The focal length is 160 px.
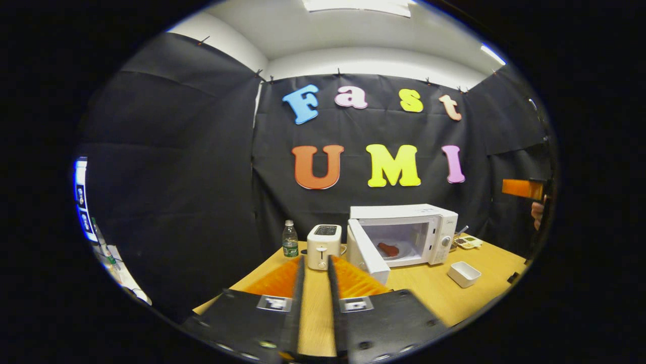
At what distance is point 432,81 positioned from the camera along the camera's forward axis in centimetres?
87.6

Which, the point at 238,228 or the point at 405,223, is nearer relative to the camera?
the point at 405,223

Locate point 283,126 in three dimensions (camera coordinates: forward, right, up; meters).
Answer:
(1.007, -0.255, 0.444)

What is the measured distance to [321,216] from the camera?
0.926m

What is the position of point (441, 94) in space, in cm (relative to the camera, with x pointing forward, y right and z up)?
(84.0, 99.4, 83.3)

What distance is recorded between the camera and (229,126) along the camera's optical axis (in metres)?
0.804

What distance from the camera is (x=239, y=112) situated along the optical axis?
2.824 ft

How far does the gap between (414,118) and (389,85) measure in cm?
35.5

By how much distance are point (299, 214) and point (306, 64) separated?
1438mm

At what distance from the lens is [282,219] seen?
972 millimetres

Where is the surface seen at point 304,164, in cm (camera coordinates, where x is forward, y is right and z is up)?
(96.2, -9.9, 13.3)

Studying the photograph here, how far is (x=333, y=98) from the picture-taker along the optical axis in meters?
0.971

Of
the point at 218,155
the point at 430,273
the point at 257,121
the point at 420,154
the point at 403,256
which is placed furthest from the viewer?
the point at 257,121

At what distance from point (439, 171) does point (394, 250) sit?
68.0 centimetres

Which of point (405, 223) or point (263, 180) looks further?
point (263, 180)

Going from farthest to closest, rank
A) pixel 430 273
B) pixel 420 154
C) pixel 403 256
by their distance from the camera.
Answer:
pixel 420 154, pixel 403 256, pixel 430 273

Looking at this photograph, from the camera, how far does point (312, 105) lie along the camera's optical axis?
99.2 cm

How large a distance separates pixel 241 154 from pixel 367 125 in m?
0.811

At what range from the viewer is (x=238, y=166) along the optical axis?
2.877ft

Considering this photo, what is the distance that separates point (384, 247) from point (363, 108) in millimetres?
931

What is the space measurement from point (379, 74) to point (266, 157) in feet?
3.883

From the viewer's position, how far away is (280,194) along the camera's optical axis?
969 mm
